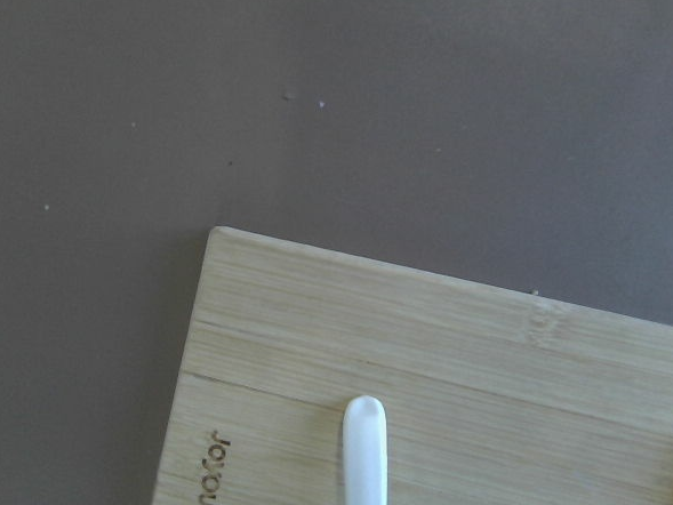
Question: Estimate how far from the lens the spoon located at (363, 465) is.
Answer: 20.9 cm.

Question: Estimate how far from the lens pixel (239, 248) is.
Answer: 22.4 cm.

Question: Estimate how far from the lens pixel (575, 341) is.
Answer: 21.2 cm.

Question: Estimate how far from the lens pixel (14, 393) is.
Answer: 25.3 cm.

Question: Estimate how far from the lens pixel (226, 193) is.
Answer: 24.1 cm.

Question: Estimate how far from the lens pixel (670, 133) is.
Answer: 22.2 cm.

